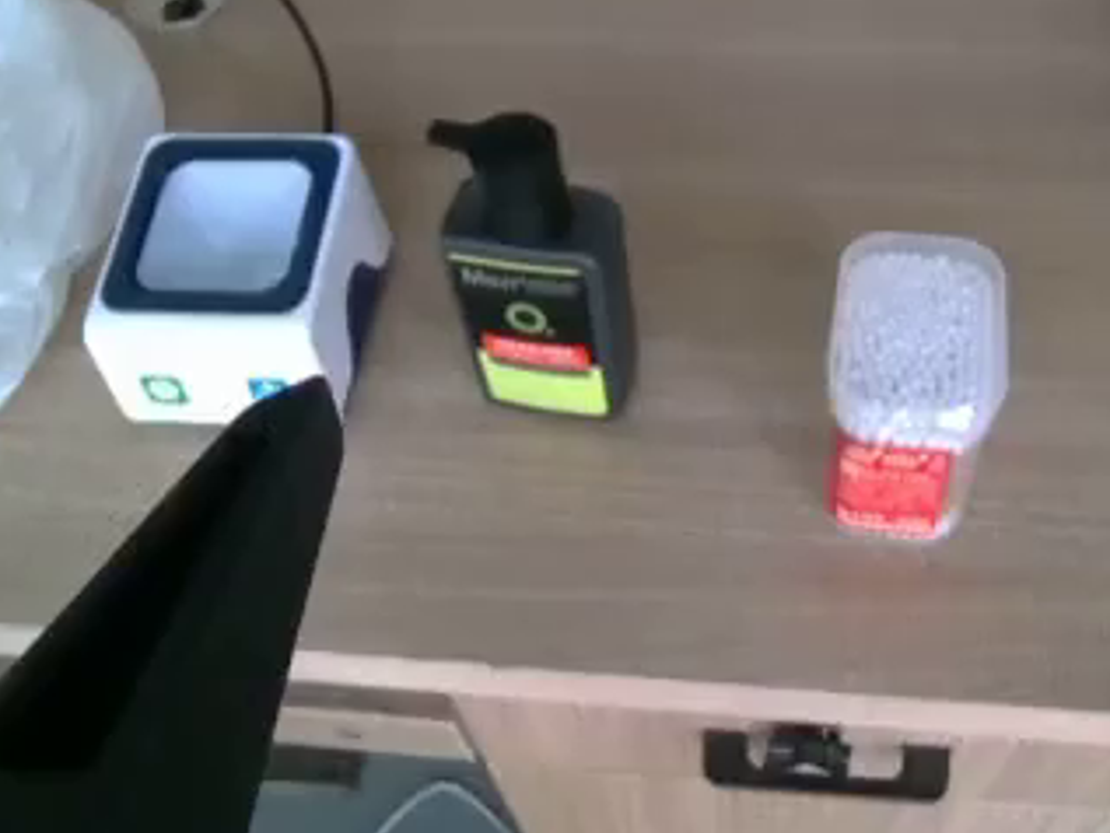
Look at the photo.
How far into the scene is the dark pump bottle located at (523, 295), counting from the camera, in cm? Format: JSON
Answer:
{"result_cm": 41.9}
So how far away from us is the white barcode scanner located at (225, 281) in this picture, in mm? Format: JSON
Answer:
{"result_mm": 453}
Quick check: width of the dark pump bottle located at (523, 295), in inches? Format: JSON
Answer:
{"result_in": 2.5}
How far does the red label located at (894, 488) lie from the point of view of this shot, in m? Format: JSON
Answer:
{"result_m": 0.414}
